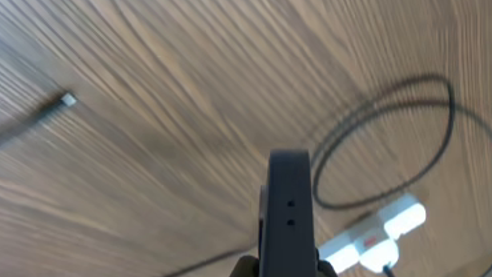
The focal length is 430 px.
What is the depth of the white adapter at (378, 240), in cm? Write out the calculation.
Physical span ≈ 6.9 cm
Endpoints: (364, 219), (393, 264)
Span in the image = √((393 - 364)² + (264 - 219)²) = 54 px
Distance from the camera = focal length × physical span / span in the image = 430 × 6.9 / 54 = 54.9 cm
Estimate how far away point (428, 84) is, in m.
0.445
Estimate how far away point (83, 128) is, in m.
0.331
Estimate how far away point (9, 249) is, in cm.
39.0
